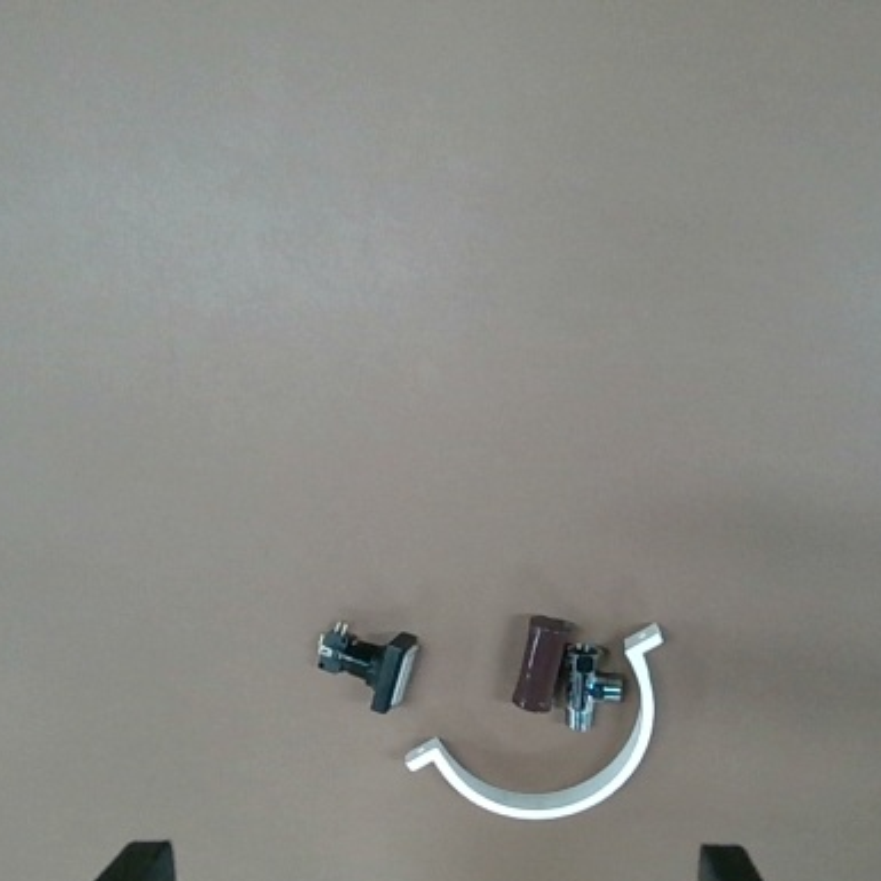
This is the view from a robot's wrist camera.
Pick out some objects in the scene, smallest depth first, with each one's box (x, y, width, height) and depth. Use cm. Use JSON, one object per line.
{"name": "brown plastic block", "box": [513, 616, 61, 96], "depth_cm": 59.3}
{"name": "black metal connector", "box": [318, 622, 101, 92], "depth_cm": 59.7}
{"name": "white curved plastic strip", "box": [405, 622, 259, 200], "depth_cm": 62.5}

